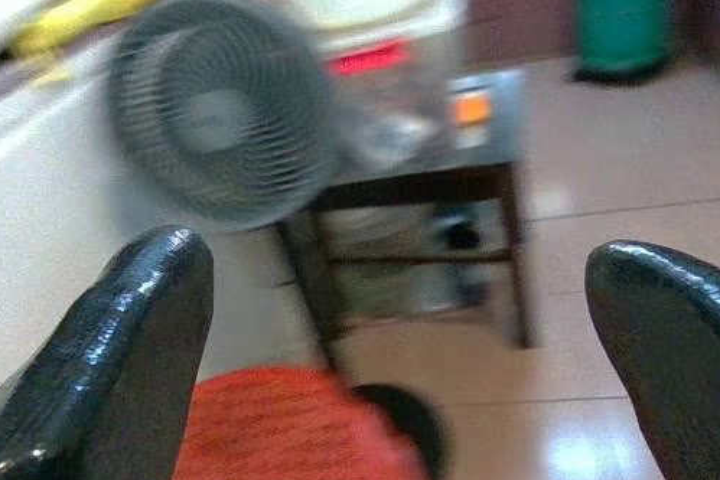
Looking at a transparency of this image from its reverse side, is the round fan @ [221, 97] to the right or left?
=> right
On a centred gripper, which side is a bumper pad against the round fan @ [221, 97] least needed, right or left?
=> right
